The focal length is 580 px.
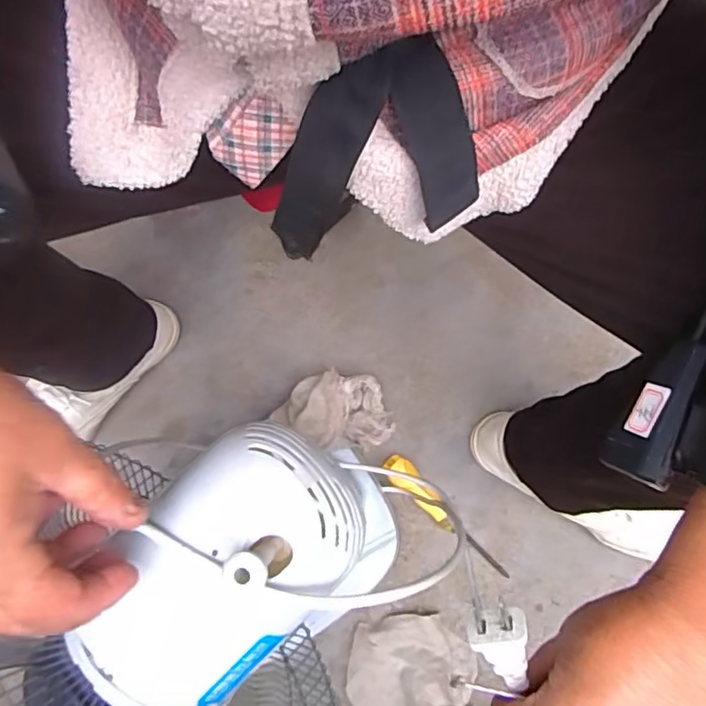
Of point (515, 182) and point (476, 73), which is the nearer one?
point (476, 73)

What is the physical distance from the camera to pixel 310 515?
28.4 cm

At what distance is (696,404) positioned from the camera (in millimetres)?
266

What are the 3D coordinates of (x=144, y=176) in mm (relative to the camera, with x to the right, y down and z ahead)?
(-118, -100, 329)

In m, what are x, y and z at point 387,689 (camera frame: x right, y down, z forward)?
(0.037, 0.358, 0.616)

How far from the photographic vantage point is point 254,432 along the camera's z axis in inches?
12.16

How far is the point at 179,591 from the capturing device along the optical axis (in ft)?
0.909

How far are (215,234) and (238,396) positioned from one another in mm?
204

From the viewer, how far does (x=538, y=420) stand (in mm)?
568

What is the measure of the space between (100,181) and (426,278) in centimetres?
45.0

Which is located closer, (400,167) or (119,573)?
(119,573)

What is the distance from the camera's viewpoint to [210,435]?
66.6cm

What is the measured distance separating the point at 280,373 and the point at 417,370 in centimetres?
16.2

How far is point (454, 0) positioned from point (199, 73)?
145 mm

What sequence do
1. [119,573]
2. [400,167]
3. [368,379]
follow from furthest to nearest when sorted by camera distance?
[368,379] → [400,167] → [119,573]

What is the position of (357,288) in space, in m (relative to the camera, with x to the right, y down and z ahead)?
(0.005, -0.078, 0.707)

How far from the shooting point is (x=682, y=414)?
27.0 cm

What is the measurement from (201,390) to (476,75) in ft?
1.648

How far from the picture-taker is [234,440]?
30.6cm

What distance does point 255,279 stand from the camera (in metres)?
0.707

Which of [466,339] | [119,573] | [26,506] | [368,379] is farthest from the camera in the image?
[466,339]

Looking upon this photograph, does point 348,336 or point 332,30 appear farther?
point 348,336

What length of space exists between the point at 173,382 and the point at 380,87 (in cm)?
51.2
